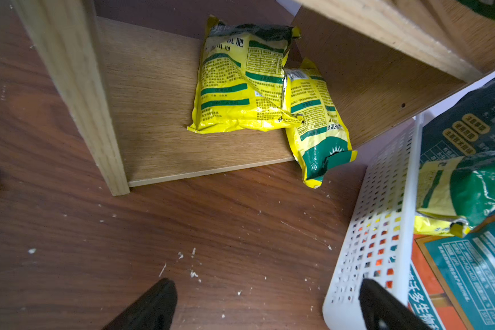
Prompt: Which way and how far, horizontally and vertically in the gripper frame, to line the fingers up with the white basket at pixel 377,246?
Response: right 0.107 m, down 0.056 m

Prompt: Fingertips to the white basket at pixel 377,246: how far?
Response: approx. 0.138 m

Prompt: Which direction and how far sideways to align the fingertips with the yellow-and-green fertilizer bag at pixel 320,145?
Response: right 0.069 m

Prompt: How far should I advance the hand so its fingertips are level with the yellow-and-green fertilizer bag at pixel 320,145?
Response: approx. 0.158 m

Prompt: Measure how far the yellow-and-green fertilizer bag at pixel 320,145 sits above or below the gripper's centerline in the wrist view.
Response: up 0.005 m

